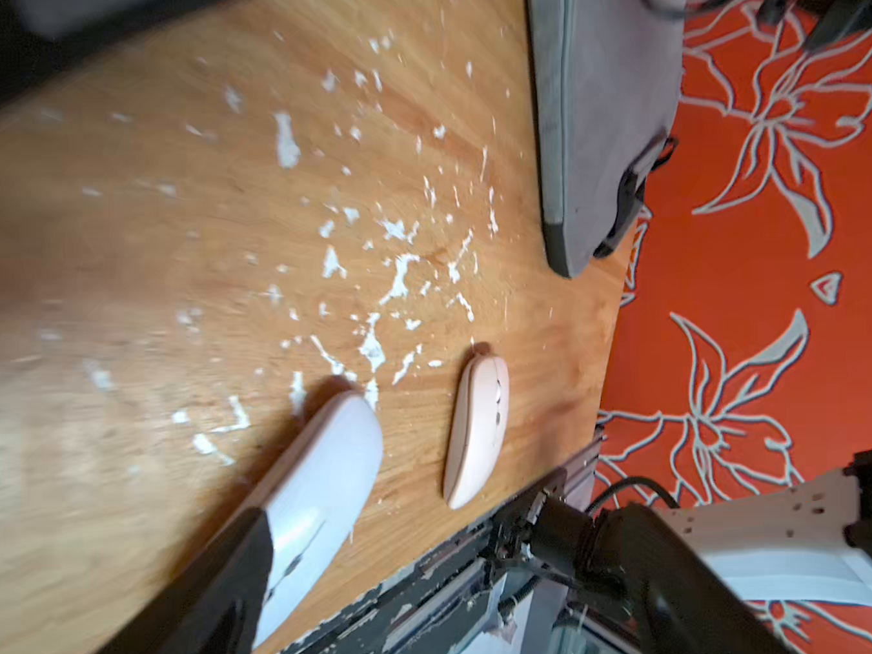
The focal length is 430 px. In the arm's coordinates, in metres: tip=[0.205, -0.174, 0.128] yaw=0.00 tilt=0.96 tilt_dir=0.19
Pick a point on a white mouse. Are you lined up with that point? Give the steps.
White mouse: pixel (324, 483)
Where the gripper would land if it went straight down: (186, 375)
Error right in the picture ≈ 0.039 m
Error up in the picture ≈ -0.061 m
Picture right, in the arm's axes = (cos(yaw), sin(yaw)) = (cos(0.00), sin(0.00)) = (1.000, 0.000)
Picture up, in the arm's axes = (-sin(yaw), cos(yaw)) = (0.000, 1.000)
Move = error right × picture right + error up × picture up = 0.039 × (1.000, 0.000) + (-0.061) × (0.000, 1.000) = (0.039, -0.061) m
Target = tip + move = (0.205, -0.174) + (0.039, -0.061) = (0.244, -0.235) m
Length of the move = √(0.039² + (-0.061)²) = 0.072 m
Lined up (within 0.02 m)? 0.072 ≥ 0.02, so no
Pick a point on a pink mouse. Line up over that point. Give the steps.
Pink mouse: pixel (477, 430)
Where the gripper would land if it went straight down: (186, 375)
Error right in the picture ≈ 0.171 m
Error up in the picture ≈ -0.110 m
Picture right, in the arm's axes = (cos(yaw), sin(yaw)) = (cos(0.00), sin(0.00)) = (1.000, 0.000)
Picture up, in the arm's axes = (-sin(yaw), cos(yaw)) = (0.000, 1.000)
Move = error right × picture right + error up × picture up = 0.171 × (1.000, 0.000) + (-0.110) × (0.000, 1.000) = (0.171, -0.110) m
Target = tip + move = (0.205, -0.174) + (0.171, -0.110) = (0.376, -0.284) m
Length of the move = √(0.171² + (-0.110)²) = 0.203 m
Already lined up (within 0.02 m)? 0.203 ≥ 0.02, so no
